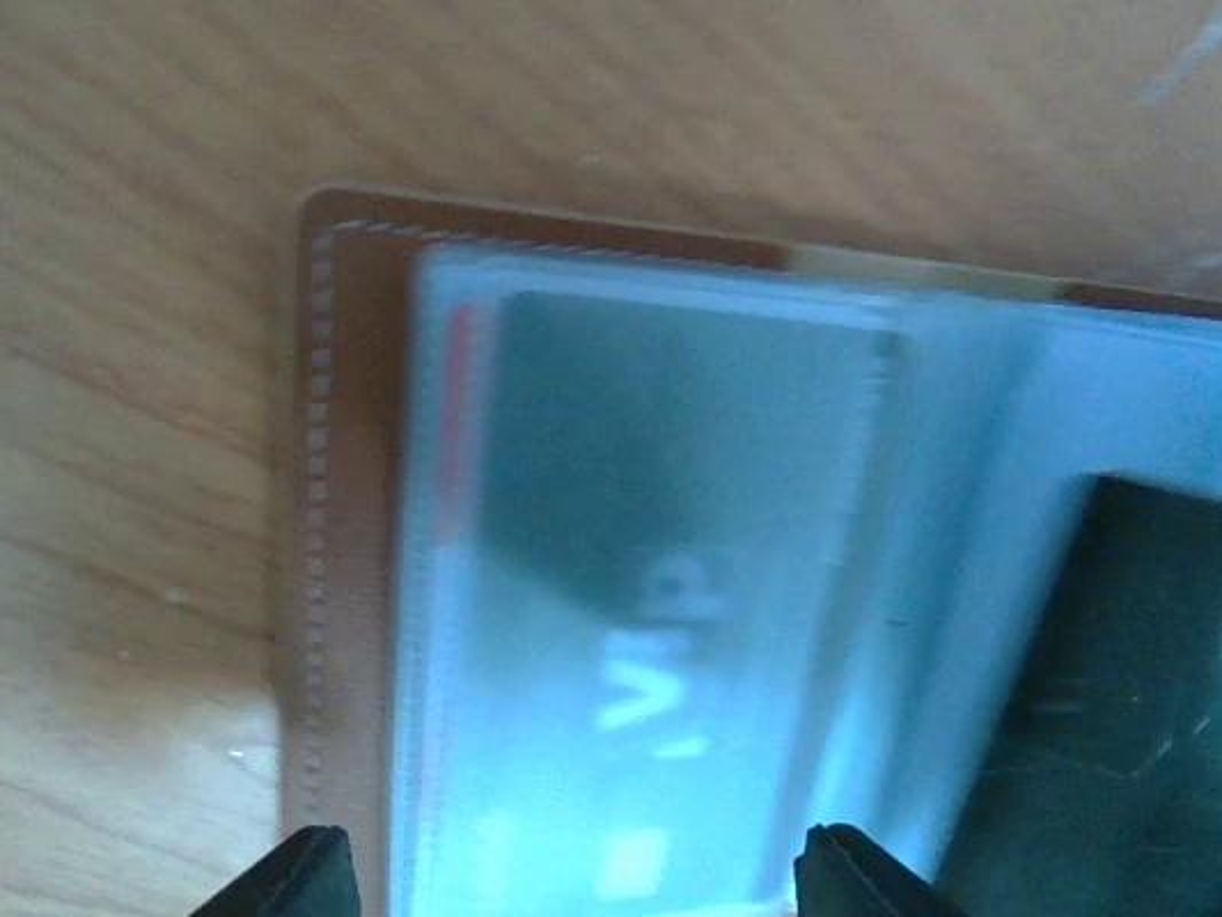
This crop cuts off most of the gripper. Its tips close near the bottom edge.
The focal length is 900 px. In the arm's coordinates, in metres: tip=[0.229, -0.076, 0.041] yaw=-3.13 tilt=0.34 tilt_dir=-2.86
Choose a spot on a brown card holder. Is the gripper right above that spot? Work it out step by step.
Brown card holder: pixel (356, 246)
Where the gripper would land: (517, 770)
Offset right in the image ≈ -0.014 m
Offset up in the image ≈ 0.063 m
Image right, in the arm's axes = (cos(yaw), sin(yaw)) = (cos(-3.13), sin(-3.13)) = (-1.000, -0.012)
Image up, in the arm's axes = (-sin(yaw), cos(yaw)) = (0.012, -1.000)
Move = offset right · image right + offset up · image up = -0.014 · (-1.000, -0.012) + 0.063 · (0.012, -1.000) = (0.015, -0.063) m
Goal = tip + move = (0.229, -0.076) + (0.015, -0.063) = (0.244, -0.139) m
Length of the move = √(0.015² + (-0.063)²) = 0.065 m
Lined up (within 0.02 m)? 0.065 ≥ 0.02, so no
